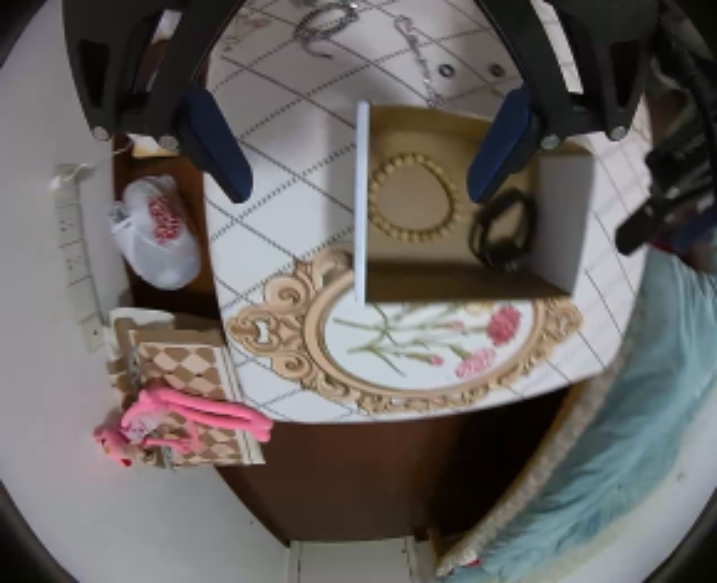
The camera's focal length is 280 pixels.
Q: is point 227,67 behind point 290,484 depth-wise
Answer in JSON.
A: {"answer": false}
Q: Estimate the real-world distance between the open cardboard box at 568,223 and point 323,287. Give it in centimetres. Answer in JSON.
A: {"answer_cm": 21}
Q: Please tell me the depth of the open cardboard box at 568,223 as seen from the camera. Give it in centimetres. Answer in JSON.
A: {"answer_cm": 17}
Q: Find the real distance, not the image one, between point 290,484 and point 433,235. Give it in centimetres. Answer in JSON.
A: {"answer_cm": 133}
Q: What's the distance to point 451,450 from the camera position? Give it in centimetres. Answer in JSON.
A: {"answer_cm": 97}
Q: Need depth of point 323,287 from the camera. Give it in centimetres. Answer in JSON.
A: {"answer_cm": 23}
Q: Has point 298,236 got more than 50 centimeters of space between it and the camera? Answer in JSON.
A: {"answer": false}
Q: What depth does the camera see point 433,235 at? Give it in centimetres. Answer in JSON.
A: {"answer_cm": 22}
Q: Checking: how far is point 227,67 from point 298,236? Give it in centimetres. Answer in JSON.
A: {"answer_cm": 17}
